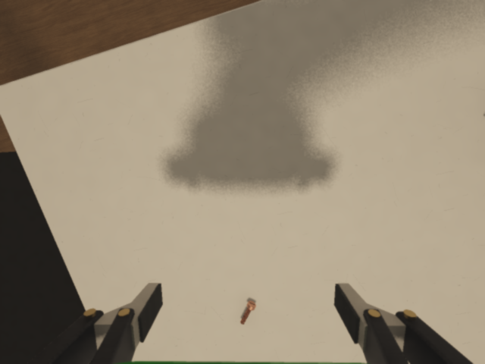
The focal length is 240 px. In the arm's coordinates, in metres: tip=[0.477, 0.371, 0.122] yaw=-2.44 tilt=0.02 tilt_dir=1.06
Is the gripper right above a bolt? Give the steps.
Bolt: at (249, 309)
Where the gripper would land: (249, 221)
Error right in the picture ~ 0.001 m
Error up in the picture ~ -0.092 m
Picture right, in the arm's axes = (cos(yaw), sin(yaw)) = (cos(-2.44), sin(-2.44)) = (-0.764, -0.645)
Picture up, in the arm's axes = (-sin(yaw), cos(yaw)) = (0.645, -0.764)
Move = error right * picture right + error up * picture up = 0.001 * (-0.764, -0.645) + (-0.092) * (0.645, -0.764) = (-0.060, 0.070) m
Target = tip + move = (0.477, 0.371) + (-0.060, 0.070) = (0.417, 0.441) m
Distance to move = sqrt((-0.060)**2 + 0.070**2) = 0.092 m
Lined up (within 0.02 m)? 0.092 >= 0.02, so no
